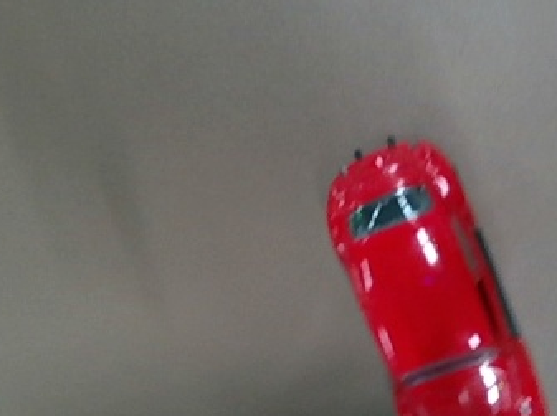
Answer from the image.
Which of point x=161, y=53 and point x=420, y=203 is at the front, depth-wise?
That's point x=420, y=203.
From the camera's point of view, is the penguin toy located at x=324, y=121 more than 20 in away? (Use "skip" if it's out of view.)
skip
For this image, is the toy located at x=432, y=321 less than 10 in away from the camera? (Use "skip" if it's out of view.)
yes
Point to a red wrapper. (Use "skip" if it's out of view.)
skip
